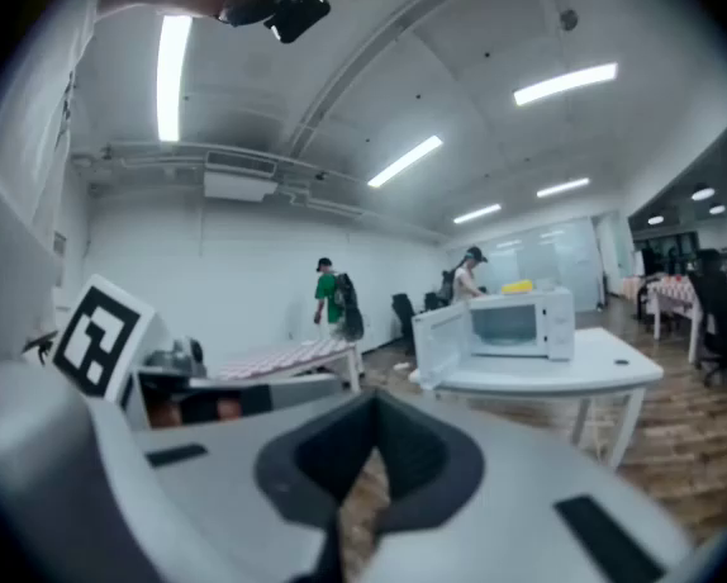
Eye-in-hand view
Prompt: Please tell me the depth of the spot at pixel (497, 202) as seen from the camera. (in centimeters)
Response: It's about 446.8 cm away.

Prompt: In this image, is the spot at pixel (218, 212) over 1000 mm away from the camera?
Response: Yes

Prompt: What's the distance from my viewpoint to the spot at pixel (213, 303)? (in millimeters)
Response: That's 2319 mm.

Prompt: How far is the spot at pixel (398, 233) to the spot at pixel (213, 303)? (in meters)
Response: Around 4.309 m.

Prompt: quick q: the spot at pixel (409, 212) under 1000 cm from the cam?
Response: Yes

